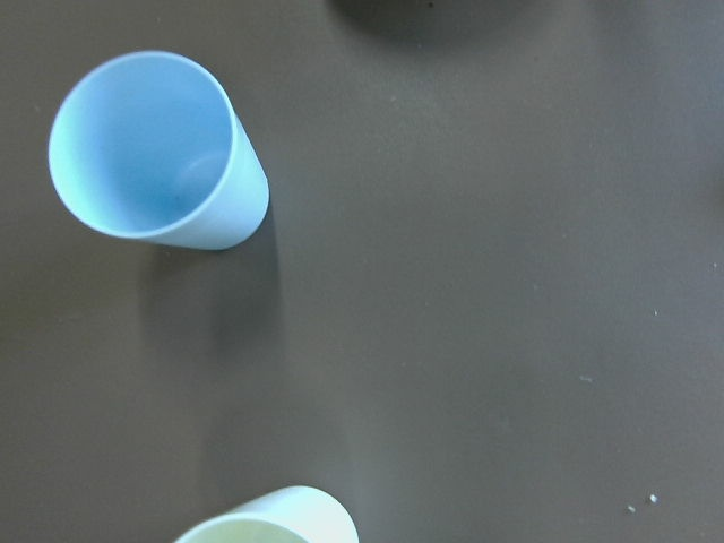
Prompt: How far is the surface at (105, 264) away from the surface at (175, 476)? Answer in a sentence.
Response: The straight-line distance between the surface at (105, 264) and the surface at (175, 476) is 119 mm.

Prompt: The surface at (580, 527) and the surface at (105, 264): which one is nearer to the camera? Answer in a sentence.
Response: Of the surface at (580, 527) and the surface at (105, 264), the shallower in depth is the surface at (580, 527).

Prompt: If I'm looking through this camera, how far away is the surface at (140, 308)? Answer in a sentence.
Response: The range from the camera to the surface at (140, 308) is 280 mm.

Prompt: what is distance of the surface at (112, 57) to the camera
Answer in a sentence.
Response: From where the picture was taken, the surface at (112, 57) is about 305 mm away.

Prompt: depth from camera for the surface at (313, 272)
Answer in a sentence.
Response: By my estimate, the surface at (313, 272) is 273 mm from the camera.

